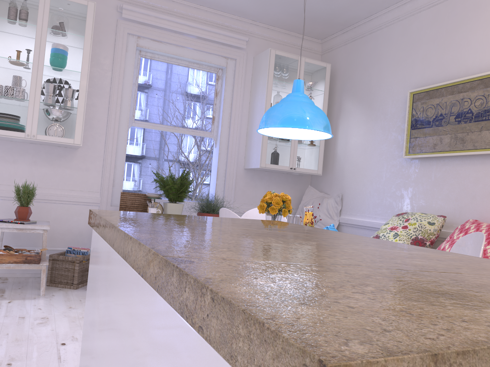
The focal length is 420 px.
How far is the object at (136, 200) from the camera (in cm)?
408.8
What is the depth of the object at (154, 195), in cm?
407.0
